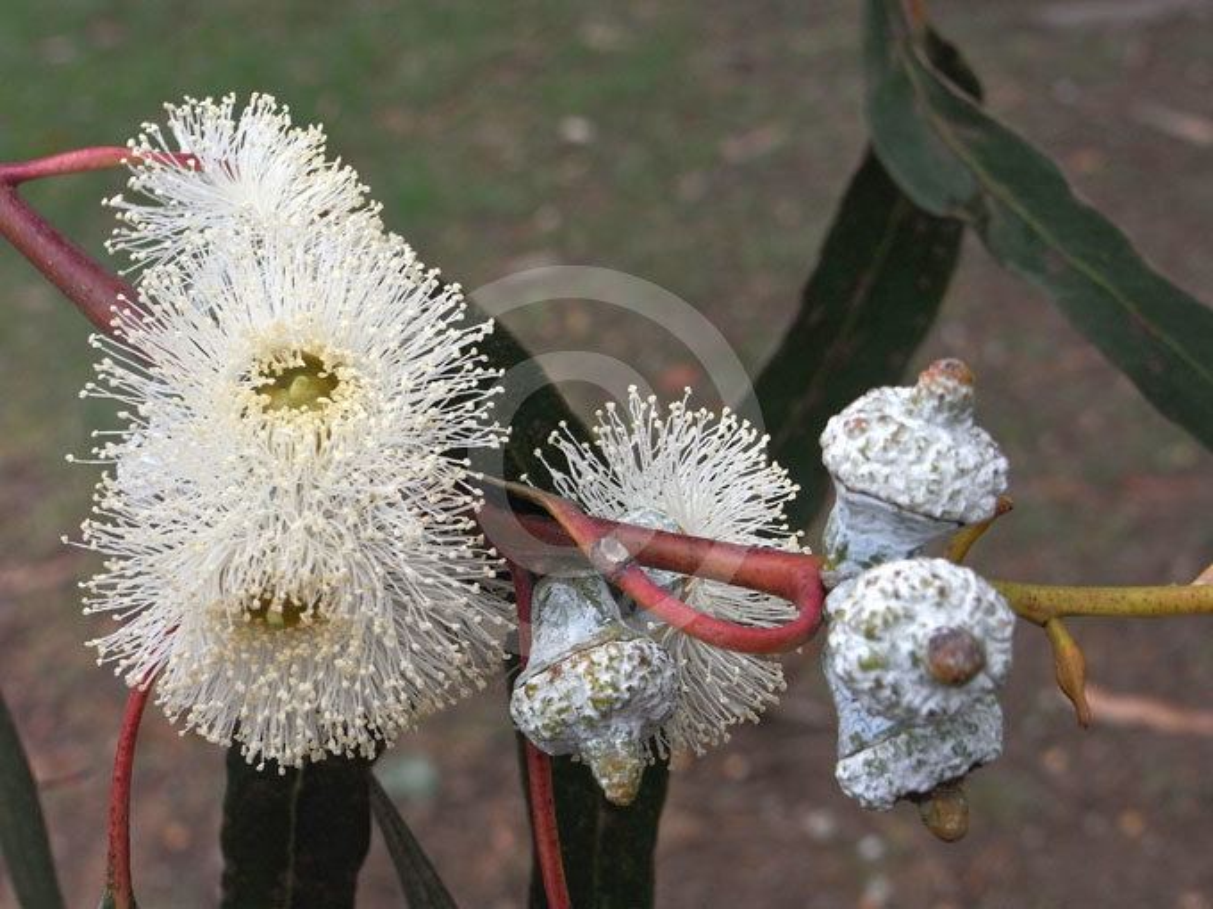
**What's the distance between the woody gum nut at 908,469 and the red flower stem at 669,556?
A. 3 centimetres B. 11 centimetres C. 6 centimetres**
A

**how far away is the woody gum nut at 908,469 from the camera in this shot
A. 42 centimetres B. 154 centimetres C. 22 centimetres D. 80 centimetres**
C

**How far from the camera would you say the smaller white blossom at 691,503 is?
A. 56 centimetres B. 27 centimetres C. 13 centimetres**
B

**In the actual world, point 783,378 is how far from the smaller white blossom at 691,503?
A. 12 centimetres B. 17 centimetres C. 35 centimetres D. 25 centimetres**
A

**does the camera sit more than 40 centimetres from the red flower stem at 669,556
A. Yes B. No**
B

